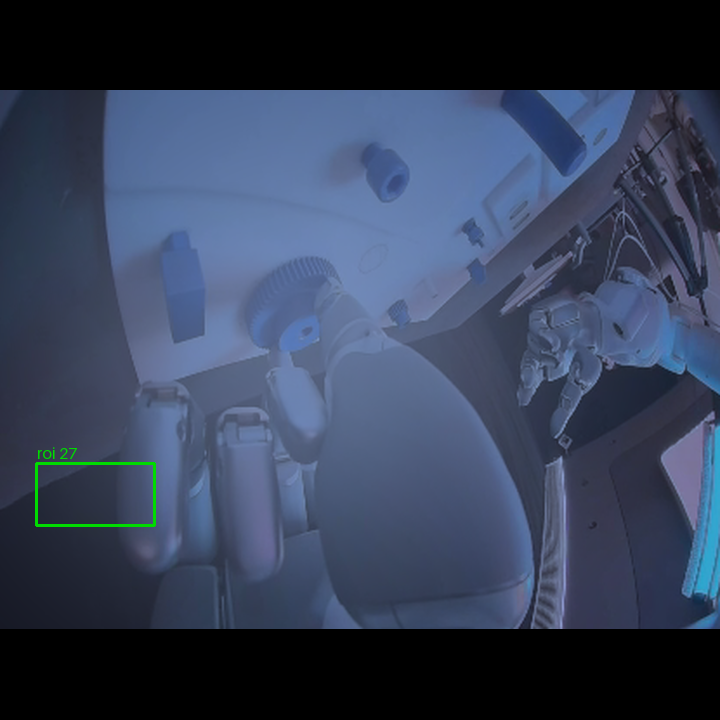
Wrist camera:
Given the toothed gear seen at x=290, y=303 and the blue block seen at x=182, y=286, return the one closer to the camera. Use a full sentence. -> When the toothed gear seen at x=290, y=303 and the blue block seen at x=182, y=286 are compared by distance to the camera, the closer is the blue block.
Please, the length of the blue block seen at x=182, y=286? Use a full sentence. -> From one end to the other, the blue block seen at x=182, y=286 is roughly 31 millimeters.
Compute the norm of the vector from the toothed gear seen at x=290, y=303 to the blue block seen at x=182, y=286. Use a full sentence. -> The estimated distance from the blue block seen at x=182, y=286 to the toothed gear seen at x=290, y=303 is 67 millimeters.
